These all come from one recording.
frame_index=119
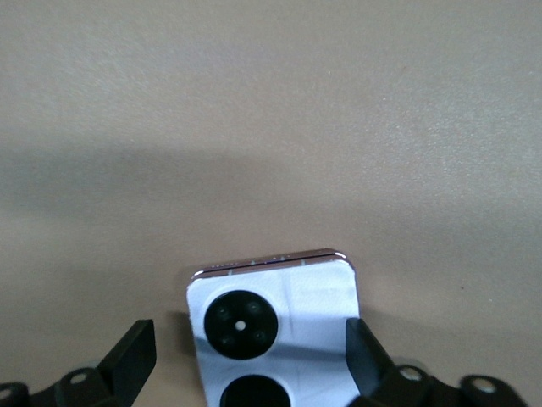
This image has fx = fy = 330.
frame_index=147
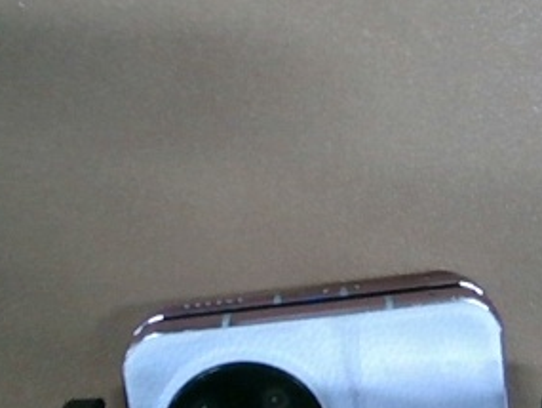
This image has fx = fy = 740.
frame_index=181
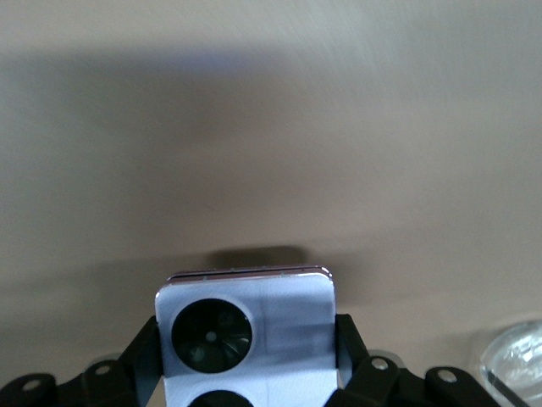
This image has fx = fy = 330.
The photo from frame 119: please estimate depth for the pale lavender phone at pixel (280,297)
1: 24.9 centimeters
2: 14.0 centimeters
2
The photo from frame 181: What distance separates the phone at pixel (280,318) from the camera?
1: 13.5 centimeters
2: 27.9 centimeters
1
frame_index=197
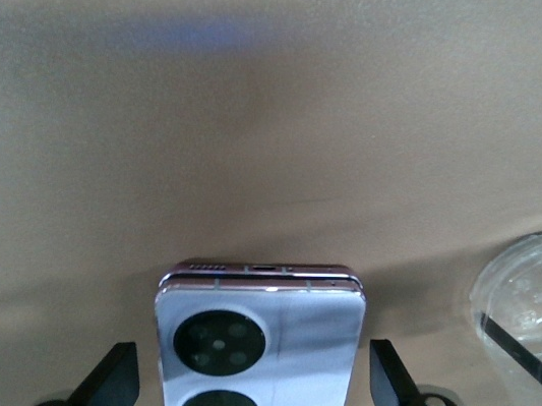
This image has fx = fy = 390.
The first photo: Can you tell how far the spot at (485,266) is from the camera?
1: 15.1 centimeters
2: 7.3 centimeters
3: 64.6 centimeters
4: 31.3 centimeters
1
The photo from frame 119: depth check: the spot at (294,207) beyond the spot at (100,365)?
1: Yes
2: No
1
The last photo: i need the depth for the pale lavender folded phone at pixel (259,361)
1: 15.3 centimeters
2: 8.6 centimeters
1
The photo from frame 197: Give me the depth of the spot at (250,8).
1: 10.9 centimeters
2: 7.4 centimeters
1
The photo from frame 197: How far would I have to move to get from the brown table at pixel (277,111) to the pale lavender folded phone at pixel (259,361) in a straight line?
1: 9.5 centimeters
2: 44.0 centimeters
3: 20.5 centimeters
1
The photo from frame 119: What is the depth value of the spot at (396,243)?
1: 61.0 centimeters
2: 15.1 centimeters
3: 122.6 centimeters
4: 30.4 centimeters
2
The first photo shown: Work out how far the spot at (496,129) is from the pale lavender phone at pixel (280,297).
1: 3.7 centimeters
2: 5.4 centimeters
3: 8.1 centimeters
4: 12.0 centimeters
4
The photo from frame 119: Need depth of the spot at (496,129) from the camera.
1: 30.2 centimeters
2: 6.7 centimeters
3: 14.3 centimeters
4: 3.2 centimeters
3
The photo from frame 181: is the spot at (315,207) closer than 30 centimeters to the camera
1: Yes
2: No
1
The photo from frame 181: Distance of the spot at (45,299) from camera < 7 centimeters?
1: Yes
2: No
2
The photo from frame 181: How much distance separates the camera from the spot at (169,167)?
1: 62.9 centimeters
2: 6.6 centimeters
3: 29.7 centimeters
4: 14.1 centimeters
4
